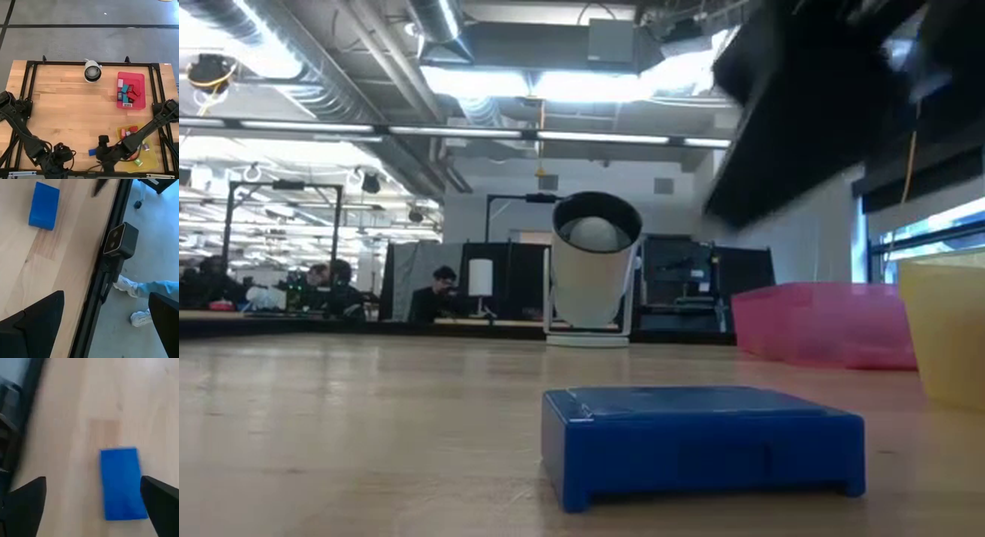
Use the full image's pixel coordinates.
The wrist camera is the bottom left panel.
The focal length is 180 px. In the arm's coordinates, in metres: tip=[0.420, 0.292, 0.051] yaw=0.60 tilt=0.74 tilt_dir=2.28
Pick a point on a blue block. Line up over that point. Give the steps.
Blue block: at (123, 483)
Going straight down, the gripper lands at: (96, 497)
Error right in the image ≈ 0.024 m
Error up in the image ≈ 0.009 m
Image right, in the arm's axes = (cos(yaw), sin(yaw)) = (cos(0.60), sin(0.60)) = (0.825, 0.565)
Image up, in the arm's axes = (-sin(yaw), cos(yaw)) = (-0.565, 0.825)
Move = error right * image right + error up * image up = 0.024 * (0.825, 0.565) + 0.009 * (-0.565, 0.825) = (0.015, 0.021) m
Target = tip + move = (0.420, 0.292) + (0.015, 0.021) = (0.435, 0.313) m
Length of the move = sqrt(0.015^2 + 0.021^2) = 0.026 m
Lined up already (within 0.02 m)? 0.026 >= 0.02, so no
